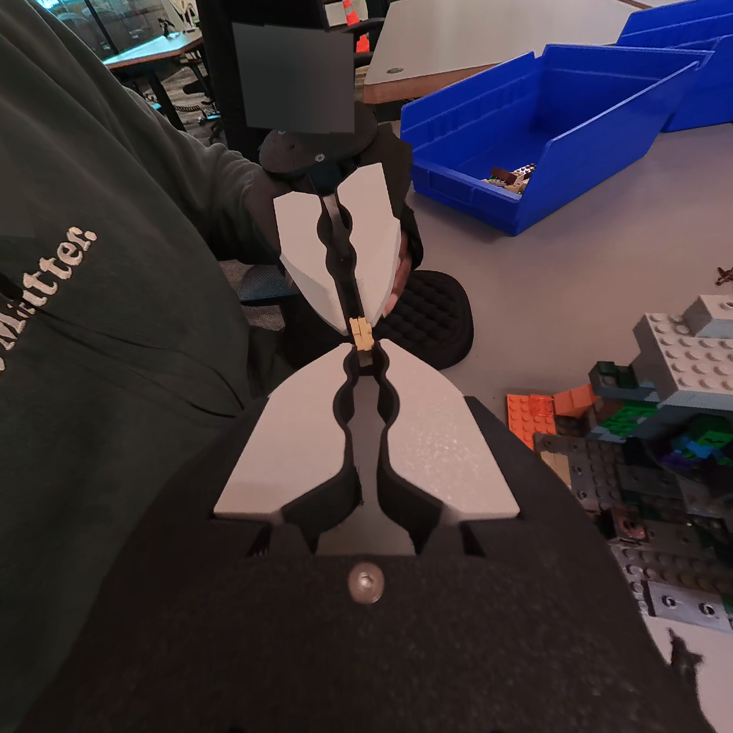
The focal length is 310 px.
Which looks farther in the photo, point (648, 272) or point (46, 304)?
point (648, 272)

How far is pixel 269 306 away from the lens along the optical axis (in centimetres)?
45.1

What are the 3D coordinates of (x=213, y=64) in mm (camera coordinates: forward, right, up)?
(933, -464, 917)

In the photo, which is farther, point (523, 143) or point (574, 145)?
point (523, 143)

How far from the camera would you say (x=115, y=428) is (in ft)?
0.57

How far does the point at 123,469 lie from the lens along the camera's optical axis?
17.1cm

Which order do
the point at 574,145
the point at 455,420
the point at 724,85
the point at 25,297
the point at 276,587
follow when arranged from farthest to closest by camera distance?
the point at 724,85 > the point at 574,145 > the point at 25,297 > the point at 455,420 > the point at 276,587

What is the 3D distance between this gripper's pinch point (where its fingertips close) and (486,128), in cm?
52.4

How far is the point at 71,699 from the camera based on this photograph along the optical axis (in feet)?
0.14

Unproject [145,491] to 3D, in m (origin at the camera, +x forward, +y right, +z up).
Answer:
(0.175, -0.126, -0.071)

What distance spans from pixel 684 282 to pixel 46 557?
50.3 cm

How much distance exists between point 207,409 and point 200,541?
17.3 cm

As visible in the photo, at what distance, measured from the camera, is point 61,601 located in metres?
0.14

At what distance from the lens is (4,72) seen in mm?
183

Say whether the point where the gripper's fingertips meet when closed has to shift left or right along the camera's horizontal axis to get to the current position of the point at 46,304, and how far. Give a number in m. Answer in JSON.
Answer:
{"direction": "left", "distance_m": 0.170}

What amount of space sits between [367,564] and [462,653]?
0.057 ft

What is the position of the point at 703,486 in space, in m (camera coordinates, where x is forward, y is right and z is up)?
(0.187, 0.205, -0.073)

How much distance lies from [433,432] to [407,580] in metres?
0.04

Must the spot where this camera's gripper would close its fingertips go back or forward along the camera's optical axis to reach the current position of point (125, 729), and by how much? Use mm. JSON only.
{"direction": "back", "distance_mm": 108}

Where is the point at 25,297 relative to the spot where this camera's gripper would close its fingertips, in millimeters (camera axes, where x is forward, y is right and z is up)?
(13, -174, 27)

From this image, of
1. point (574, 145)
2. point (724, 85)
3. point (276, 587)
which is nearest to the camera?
point (276, 587)

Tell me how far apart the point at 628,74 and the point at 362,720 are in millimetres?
664

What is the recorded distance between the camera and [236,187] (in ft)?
1.08

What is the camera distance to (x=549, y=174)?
0.32 m

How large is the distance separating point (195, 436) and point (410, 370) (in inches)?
6.48

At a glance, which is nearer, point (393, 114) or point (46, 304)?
point (46, 304)

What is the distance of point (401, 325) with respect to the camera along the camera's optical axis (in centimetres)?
28.8
